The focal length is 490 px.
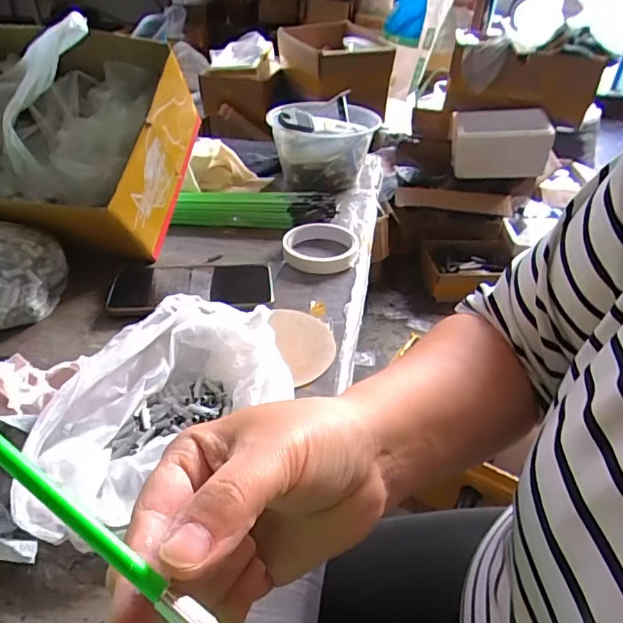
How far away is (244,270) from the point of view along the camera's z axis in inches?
21.04

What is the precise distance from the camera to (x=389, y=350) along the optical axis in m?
1.571

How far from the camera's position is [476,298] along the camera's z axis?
358 mm

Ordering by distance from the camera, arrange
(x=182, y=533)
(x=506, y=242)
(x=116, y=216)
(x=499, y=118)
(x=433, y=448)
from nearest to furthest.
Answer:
(x=182, y=533)
(x=433, y=448)
(x=116, y=216)
(x=499, y=118)
(x=506, y=242)

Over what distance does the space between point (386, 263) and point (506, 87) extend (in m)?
0.651

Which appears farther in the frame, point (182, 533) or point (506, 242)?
point (506, 242)

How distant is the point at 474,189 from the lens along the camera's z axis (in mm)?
1666

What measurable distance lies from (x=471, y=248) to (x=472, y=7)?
1.369 meters

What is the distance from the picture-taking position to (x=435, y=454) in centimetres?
25.0

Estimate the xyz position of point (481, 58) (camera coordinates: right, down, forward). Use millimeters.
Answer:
(539, -804, 1556)

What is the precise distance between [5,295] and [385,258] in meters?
1.336

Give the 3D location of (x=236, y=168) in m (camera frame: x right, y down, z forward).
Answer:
(-0.104, -0.201, 0.685)

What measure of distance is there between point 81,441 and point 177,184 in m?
0.337

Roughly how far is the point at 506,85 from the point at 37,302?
152.6 cm

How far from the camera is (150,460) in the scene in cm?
31.2

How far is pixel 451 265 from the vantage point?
5.636ft

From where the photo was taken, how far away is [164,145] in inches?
20.35

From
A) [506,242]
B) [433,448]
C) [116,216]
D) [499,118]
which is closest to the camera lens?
[433,448]

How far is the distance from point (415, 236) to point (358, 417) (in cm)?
155.7

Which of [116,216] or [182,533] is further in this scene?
[116,216]

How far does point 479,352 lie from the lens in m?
0.304

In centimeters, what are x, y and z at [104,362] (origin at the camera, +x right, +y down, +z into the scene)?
(-14.6, 3.6, 34.6)

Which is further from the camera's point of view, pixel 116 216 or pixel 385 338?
pixel 385 338
